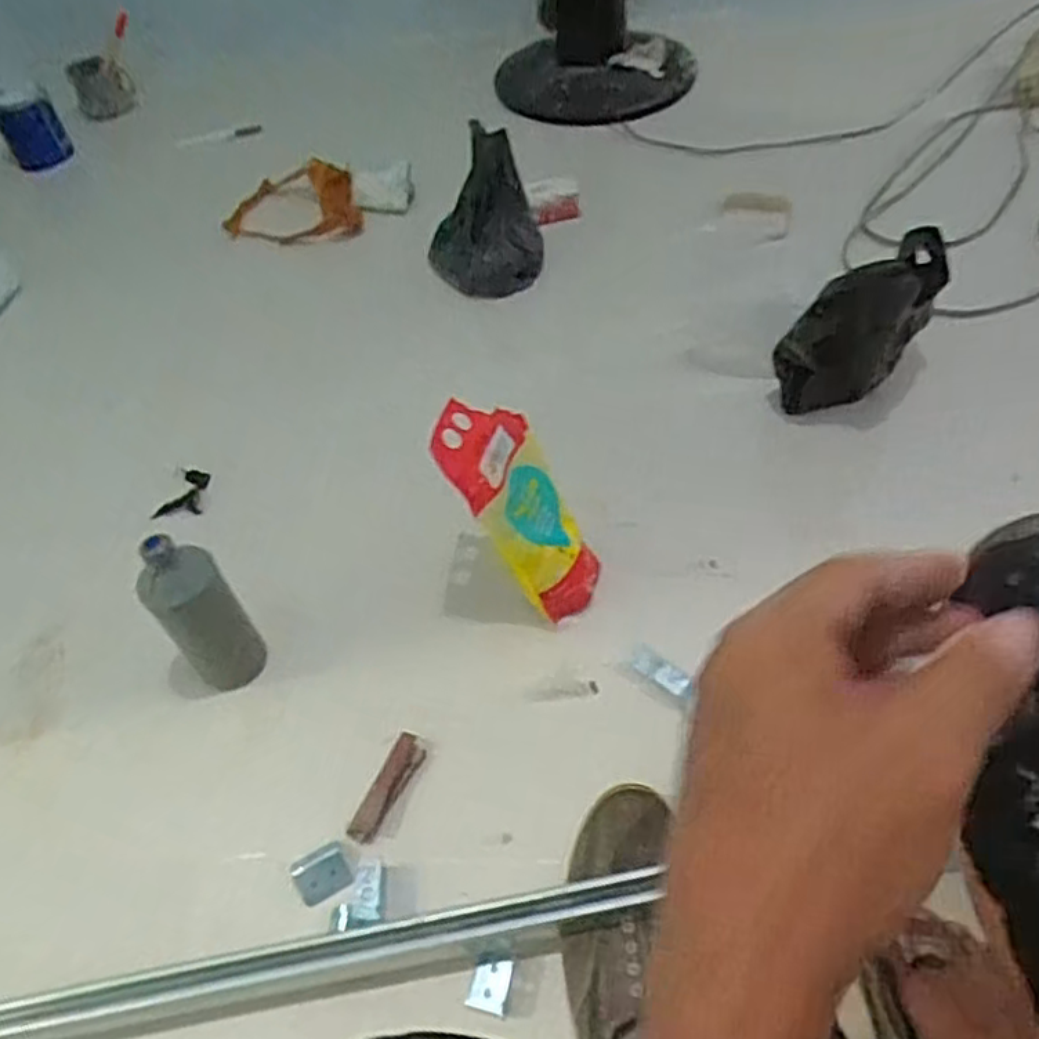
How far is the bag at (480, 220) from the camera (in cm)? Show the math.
Edge pixels: (506, 131), (456, 291)
Actual span ≈ 24.5 cm
Span in pixels = √((506 - 456)² + (291 - 131)²) = 168 px
Focal length ≈ 870 px
Distance = focal length × actual span / span in pixels = 870 × 24.5 / 168 = 126.9 cm
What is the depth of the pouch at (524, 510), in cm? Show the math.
Edge pixels: (449, 399), (588, 605)
Actual span ≈ 24.8 cm
Span in pixels = √((588 - 449)² + (605 - 399)²) = 249 px
Distance = focal length × actual span / span in pixels = 870 × 24.8 / 249 = 86.7 cm
